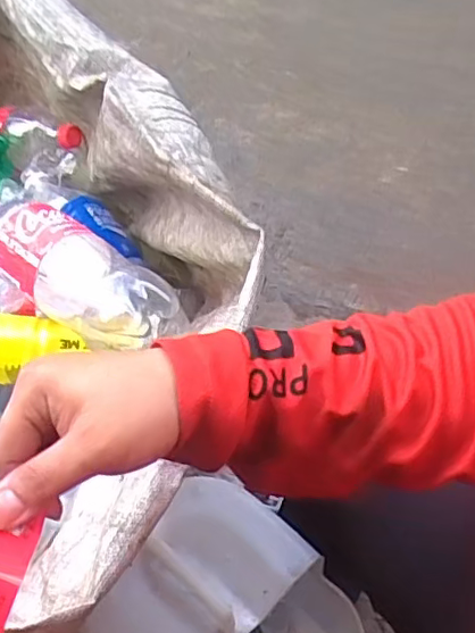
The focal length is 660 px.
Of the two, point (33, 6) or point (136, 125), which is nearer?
point (136, 125)

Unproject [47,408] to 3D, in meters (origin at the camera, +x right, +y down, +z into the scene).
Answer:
(-0.084, 0.041, 0.286)

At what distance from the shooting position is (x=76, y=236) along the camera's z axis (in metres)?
0.698

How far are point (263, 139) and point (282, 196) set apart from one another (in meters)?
0.274

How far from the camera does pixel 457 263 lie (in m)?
1.477

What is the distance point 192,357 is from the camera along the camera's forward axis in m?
0.299

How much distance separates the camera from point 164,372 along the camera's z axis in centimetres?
29.4

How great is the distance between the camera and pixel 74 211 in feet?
2.612

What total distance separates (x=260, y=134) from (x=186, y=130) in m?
1.279

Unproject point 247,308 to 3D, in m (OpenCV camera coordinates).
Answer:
(0.007, -0.005, 0.516)

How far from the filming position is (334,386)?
318mm

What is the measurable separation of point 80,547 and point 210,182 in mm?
348

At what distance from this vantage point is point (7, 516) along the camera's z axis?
0.254m

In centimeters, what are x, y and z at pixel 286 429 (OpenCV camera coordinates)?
(2.4, 5.5, 31.9)

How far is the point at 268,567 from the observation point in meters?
0.655

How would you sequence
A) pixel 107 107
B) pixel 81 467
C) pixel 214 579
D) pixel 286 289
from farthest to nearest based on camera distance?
pixel 286 289
pixel 107 107
pixel 214 579
pixel 81 467

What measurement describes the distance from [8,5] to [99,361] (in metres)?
0.662

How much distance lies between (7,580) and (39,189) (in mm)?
664

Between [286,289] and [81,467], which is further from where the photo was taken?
[286,289]

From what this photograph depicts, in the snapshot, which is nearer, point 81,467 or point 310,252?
point 81,467

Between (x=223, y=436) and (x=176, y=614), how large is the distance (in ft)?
1.340

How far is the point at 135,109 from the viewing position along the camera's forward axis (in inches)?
26.77

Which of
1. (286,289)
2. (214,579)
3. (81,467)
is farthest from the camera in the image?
(286,289)
